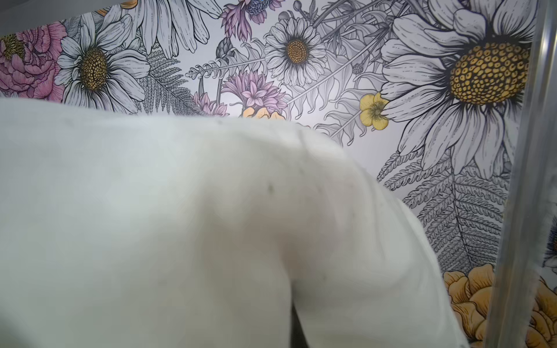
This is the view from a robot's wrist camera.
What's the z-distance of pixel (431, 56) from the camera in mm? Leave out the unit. 349
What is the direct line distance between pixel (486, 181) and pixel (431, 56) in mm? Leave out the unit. 245
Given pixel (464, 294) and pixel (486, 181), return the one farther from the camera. pixel (464, 294)
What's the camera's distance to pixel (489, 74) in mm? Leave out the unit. 338
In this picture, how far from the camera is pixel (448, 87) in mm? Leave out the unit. 353
